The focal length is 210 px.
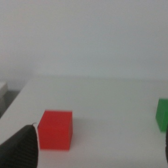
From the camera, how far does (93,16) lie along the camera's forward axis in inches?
22.69

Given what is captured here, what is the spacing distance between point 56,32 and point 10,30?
0.130 meters

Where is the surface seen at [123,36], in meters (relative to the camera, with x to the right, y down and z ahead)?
(0.113, -0.135, 0.592)

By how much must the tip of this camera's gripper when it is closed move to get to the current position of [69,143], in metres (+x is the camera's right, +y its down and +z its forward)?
(-0.036, 0.072, 0.242)

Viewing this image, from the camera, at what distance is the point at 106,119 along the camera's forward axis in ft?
1.450

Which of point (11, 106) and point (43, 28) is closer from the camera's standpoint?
point (11, 106)

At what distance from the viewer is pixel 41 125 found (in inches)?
13.56

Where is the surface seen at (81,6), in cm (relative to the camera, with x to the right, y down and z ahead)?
(-0.8, -20.7, 57.0)

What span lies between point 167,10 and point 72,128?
0.401 meters

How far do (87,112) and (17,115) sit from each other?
14.8cm

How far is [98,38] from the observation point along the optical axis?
0.601m

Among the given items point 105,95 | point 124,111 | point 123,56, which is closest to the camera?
point 124,111

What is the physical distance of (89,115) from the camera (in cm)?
45.7

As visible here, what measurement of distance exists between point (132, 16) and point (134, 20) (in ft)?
0.041

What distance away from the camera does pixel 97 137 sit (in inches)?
15.50

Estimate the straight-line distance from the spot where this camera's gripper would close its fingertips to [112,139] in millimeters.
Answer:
281

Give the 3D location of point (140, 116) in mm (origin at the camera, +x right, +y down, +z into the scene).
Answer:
(122, 70, 452)

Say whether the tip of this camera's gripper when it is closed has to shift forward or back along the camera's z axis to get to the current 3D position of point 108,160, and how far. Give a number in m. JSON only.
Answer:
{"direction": "forward", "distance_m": 0.224}

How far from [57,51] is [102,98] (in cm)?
21.4

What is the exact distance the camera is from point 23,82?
68.9 centimetres

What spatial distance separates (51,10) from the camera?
0.582 metres

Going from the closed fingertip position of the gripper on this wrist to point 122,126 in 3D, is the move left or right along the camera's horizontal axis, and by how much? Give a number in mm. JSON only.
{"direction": "right", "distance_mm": 67}

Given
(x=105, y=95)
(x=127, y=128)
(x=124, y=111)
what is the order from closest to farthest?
(x=127, y=128) → (x=124, y=111) → (x=105, y=95)

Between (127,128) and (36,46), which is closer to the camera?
(127,128)

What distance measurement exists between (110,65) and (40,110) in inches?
10.32

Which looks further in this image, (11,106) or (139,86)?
(139,86)

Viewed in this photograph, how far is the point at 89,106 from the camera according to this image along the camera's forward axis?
0.488 metres
